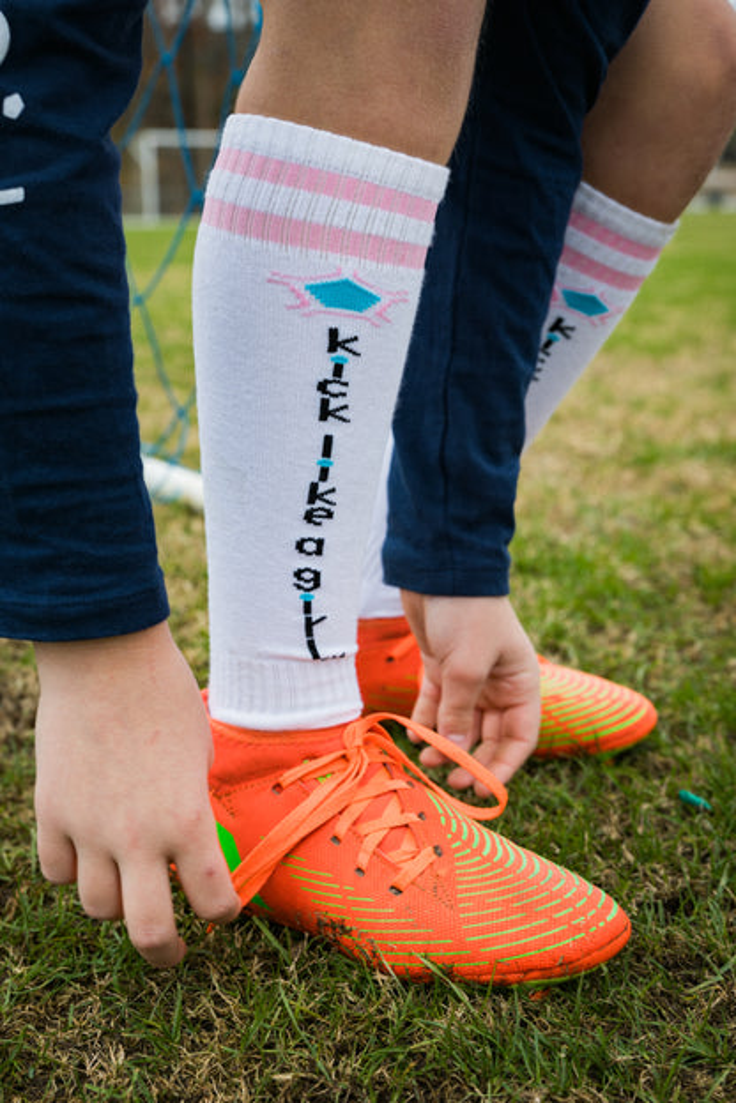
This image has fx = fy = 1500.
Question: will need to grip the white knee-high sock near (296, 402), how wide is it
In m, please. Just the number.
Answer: 0.083

